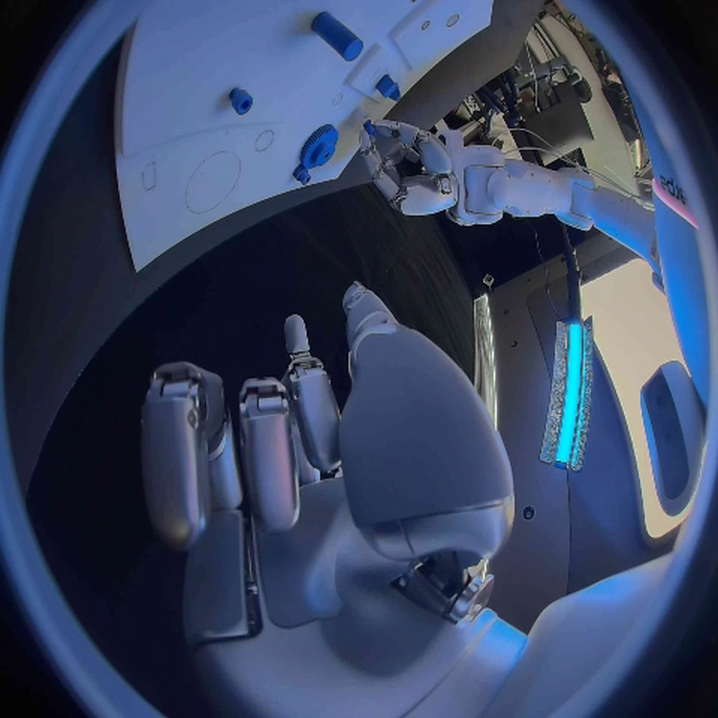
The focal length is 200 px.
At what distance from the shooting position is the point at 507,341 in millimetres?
2069

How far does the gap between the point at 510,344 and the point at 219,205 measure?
2770 millimetres

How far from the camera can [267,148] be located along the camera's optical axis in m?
0.163

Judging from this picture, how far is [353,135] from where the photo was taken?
26.3 cm

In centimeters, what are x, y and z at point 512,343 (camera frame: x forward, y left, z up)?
(200.7, -193.9, 14.9)

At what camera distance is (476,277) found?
8.829 feet

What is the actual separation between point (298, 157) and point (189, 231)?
0.161 meters

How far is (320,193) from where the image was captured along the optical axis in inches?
16.84

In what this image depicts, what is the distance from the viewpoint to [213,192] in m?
0.153

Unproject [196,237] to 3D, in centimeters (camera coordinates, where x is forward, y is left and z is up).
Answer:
(20.1, 20.9, 13.0)

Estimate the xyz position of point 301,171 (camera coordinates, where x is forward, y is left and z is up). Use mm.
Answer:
(238, 75, 217)

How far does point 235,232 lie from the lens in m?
0.257

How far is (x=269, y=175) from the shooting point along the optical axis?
0.207 meters

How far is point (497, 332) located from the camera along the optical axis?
7.461ft
